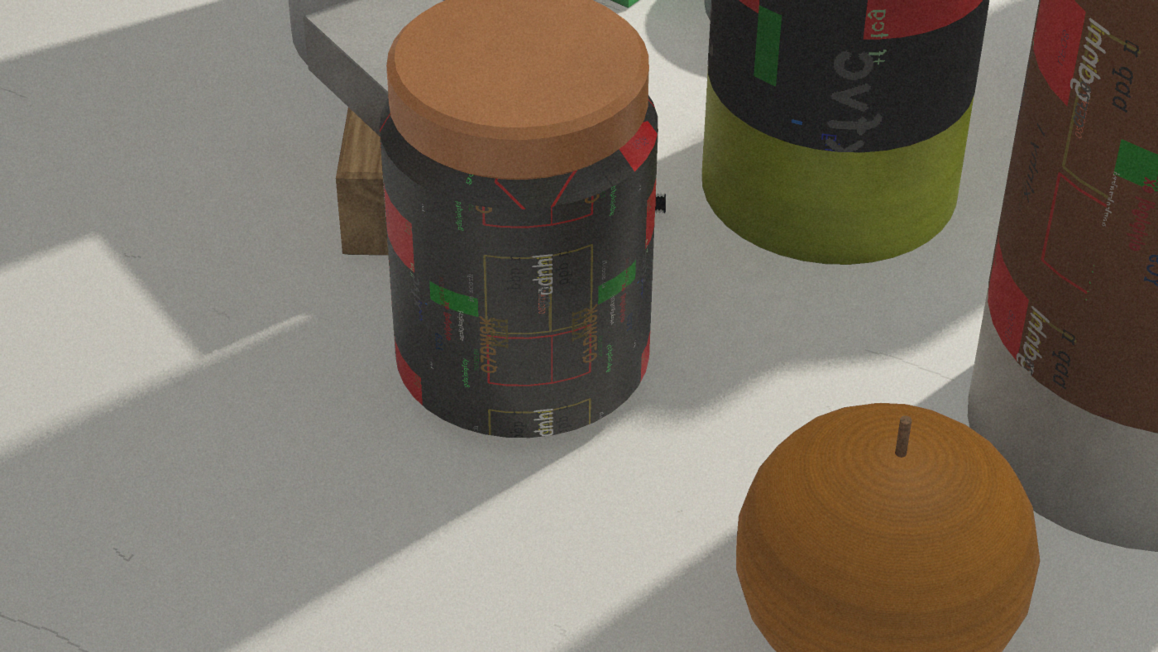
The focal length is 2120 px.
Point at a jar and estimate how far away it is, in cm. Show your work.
Location: (519, 212)
Edges: (385, 218), (654, 218)
Size in pixels = 654 - 385 = 269 px
Actual size ≈ 6.6 cm
Depth = focal length * actual size / size in pixels = 2120 * 6.6 / 269 = 52.0 cm
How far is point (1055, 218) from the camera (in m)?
0.48
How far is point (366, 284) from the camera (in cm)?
59.4
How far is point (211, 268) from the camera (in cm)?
59.8
